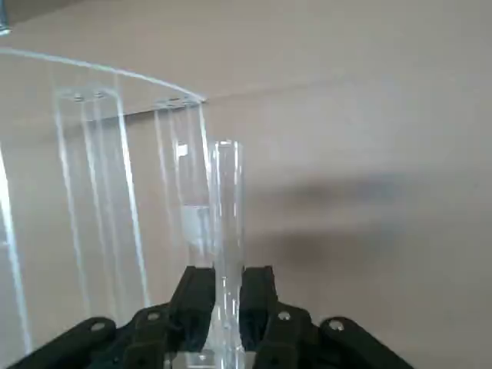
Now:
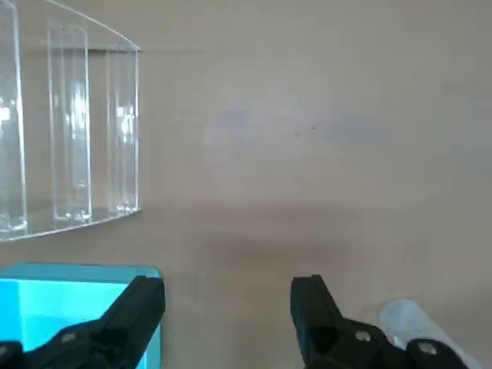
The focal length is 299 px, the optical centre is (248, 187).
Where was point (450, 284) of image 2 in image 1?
out of view
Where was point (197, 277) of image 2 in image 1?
out of view
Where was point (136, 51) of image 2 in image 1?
[199, 104]
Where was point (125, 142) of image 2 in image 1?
[199, 249]
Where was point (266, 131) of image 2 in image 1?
[447, 205]
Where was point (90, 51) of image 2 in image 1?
[127, 116]
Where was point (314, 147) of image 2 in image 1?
out of view
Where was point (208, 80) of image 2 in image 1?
[325, 129]
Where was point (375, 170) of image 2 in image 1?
out of view
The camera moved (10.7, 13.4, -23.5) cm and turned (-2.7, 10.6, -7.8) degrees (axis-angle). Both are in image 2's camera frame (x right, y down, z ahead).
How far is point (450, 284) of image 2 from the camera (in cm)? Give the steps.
Same point in image 1: out of view, so can't triangulate
Depth by eye ≈ 59.6 cm
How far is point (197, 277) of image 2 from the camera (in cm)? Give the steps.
Same point in image 1: out of view, so can't triangulate
Depth by eye ≈ 61.2 cm
